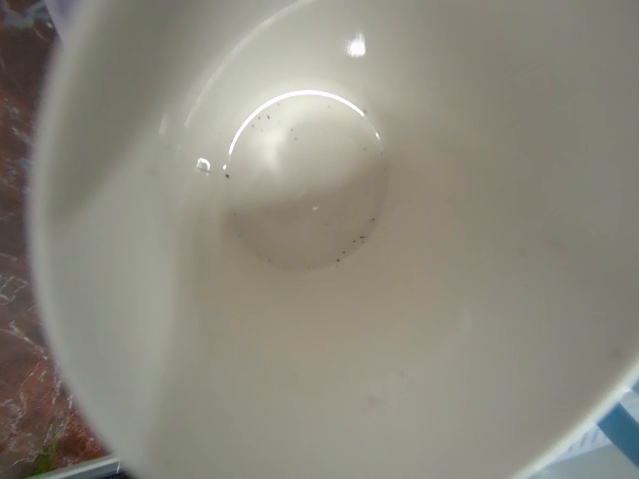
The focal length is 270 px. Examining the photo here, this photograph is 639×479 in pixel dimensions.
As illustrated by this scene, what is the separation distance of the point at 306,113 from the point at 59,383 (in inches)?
6.24

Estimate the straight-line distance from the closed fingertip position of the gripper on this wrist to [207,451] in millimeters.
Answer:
48

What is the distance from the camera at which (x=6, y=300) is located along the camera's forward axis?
3.94 inches

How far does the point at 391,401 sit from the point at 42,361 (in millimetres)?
149

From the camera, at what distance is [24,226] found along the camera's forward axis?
0.308 feet

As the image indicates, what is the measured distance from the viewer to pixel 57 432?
12.4 centimetres

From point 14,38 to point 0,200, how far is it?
0.171 feet

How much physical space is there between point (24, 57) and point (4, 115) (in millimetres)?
20

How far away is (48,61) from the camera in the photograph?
82mm

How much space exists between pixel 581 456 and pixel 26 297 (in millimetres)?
388

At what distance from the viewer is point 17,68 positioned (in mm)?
80

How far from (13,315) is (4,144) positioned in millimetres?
66

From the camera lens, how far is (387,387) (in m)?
0.071

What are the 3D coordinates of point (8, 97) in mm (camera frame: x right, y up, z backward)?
(-104, 45, -82)

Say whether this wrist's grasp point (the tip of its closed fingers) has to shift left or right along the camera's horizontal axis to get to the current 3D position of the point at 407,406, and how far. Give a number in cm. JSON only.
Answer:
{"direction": "right", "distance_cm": 2.9}

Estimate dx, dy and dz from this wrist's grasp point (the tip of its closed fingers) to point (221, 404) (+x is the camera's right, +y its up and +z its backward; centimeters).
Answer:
(-1.3, 1.7, 3.7)

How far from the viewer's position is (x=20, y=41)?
0.257 feet

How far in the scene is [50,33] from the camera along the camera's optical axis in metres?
0.080

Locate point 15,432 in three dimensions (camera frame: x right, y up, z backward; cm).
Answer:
(-14.7, -8.7, -11.8)

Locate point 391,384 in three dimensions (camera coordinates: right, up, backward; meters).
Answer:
(0.018, -0.035, -0.071)

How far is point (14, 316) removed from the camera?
0.103 meters

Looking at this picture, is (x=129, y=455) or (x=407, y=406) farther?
(x=407, y=406)
